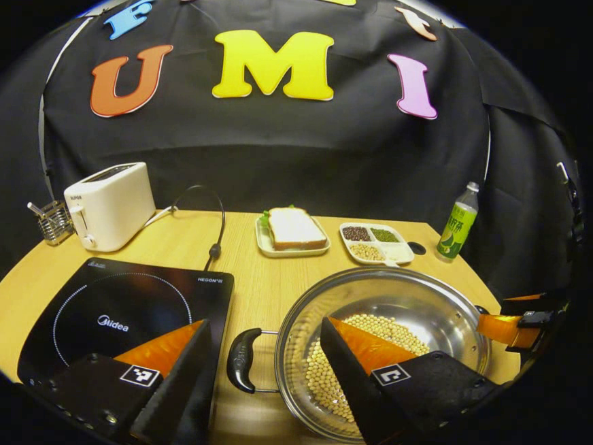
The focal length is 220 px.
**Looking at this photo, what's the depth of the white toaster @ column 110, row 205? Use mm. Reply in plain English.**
290 mm.

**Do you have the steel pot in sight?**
yes

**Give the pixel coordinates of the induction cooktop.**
column 129, row 317

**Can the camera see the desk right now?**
yes

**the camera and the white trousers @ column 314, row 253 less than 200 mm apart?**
The camera can't see the white trousers from here.

